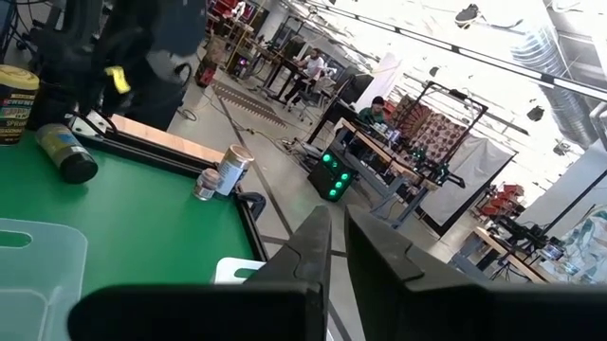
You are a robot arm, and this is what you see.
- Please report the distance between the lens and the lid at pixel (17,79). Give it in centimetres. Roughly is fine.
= 44
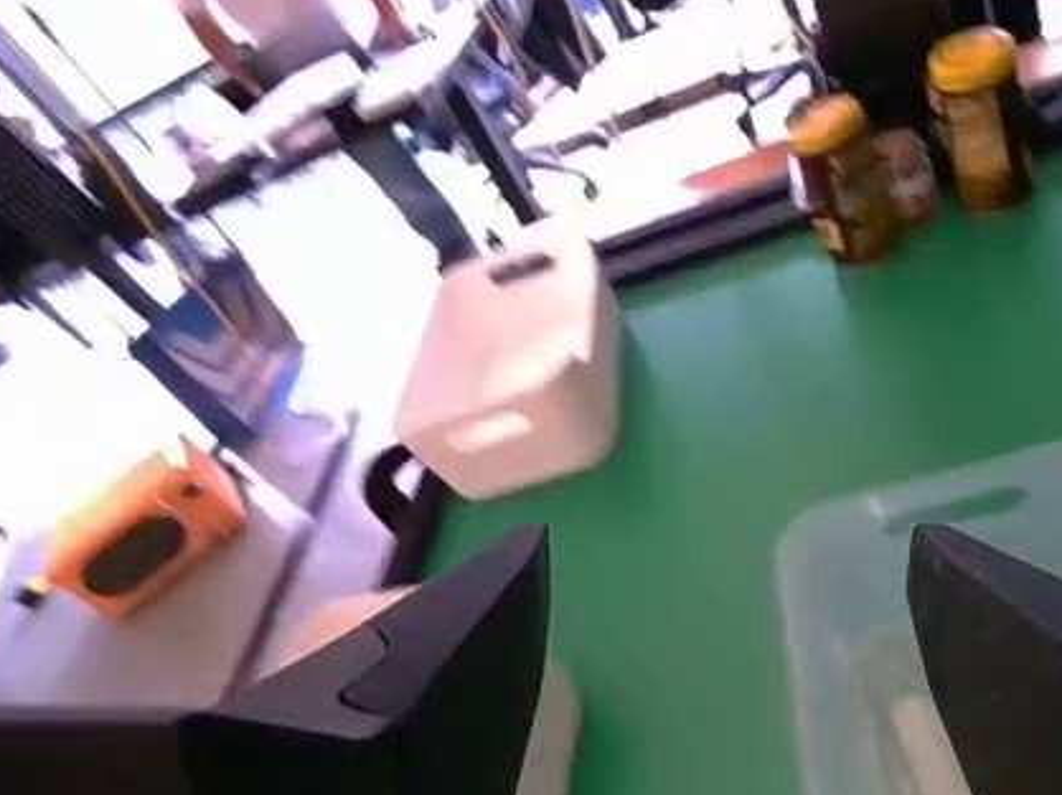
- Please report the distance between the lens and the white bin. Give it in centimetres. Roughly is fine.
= 50
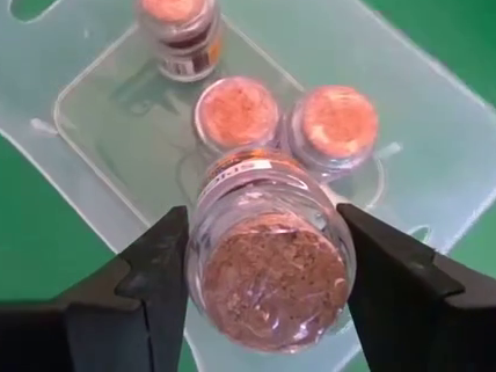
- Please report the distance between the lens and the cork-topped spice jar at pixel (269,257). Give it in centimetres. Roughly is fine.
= 8
